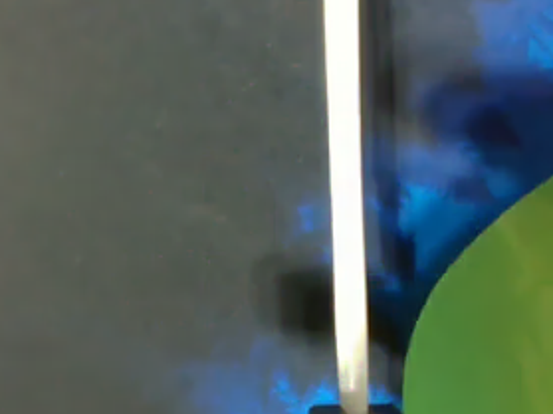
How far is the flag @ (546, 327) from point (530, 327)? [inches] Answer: About 0.2 inches.
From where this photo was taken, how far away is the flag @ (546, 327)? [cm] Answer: 35.2 centimeters or so.
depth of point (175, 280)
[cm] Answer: Estimated at 38.3 centimeters.
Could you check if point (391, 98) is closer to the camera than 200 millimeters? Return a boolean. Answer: False
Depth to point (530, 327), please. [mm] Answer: About 352 millimeters.
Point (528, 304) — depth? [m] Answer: Roughly 0.351 meters.
